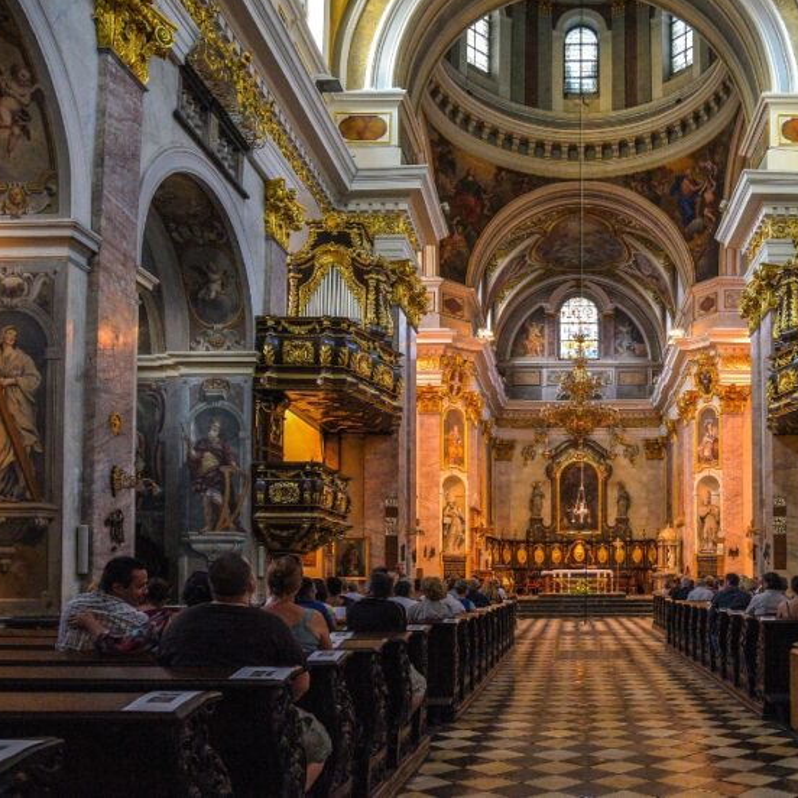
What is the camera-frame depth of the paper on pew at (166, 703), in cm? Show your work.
Opposite edges: (124, 710), (199, 692)
Physical span across the view ≈ 22.3 cm
Span in the image = √((199 − 124)² + (710 − 692)²) = 77 px
Focal length ≈ 1410 px
Depth = focal length × physical span ÷ span in the image = 1410 × 22.3 ÷ 77 = 408.4 cm
